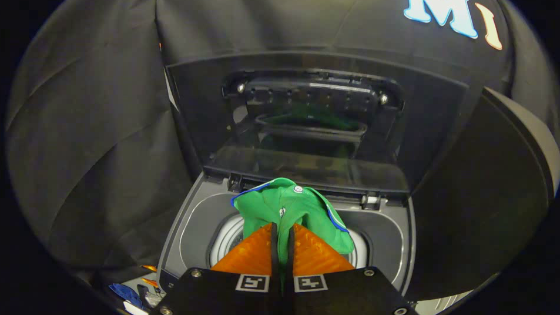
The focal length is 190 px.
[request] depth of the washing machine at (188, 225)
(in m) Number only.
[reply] 0.28
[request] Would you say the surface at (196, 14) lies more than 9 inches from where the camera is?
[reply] yep
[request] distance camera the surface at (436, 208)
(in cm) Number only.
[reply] 27
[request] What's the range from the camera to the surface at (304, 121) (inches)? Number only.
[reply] 9
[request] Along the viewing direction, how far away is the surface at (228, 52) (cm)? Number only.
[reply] 52
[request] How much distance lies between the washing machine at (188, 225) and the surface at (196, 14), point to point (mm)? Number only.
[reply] 658
